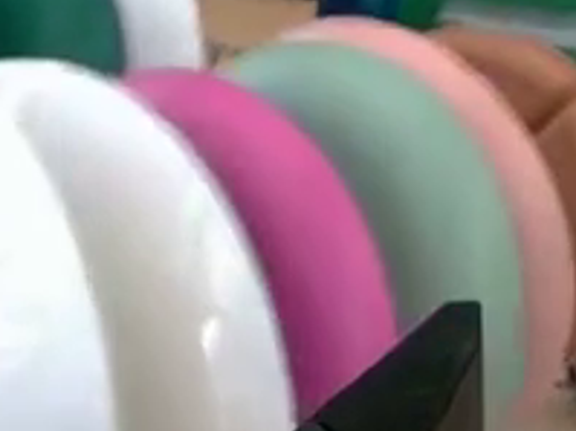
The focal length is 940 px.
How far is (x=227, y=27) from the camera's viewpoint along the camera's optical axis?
1.285 metres

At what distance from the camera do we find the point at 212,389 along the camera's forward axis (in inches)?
8.26

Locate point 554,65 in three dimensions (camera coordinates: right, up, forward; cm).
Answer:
(12.3, 7.0, 41.7)

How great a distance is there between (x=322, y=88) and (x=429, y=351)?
255 millimetres

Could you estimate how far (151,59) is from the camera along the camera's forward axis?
20.30 inches

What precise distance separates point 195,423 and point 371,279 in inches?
3.10

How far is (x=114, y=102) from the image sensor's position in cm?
24.5

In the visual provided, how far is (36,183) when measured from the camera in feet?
0.655

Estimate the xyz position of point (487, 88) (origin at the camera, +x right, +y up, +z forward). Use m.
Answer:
(0.076, 0.048, 0.347)

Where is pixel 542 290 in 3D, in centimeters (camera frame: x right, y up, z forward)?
(9.3, -2.8, 33.4)

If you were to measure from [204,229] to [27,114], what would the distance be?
58mm

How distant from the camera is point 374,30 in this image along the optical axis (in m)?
0.366

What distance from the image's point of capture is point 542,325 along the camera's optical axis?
336 millimetres

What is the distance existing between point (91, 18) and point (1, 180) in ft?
0.963

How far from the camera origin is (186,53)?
0.523 meters

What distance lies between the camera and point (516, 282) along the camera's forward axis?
32.4cm
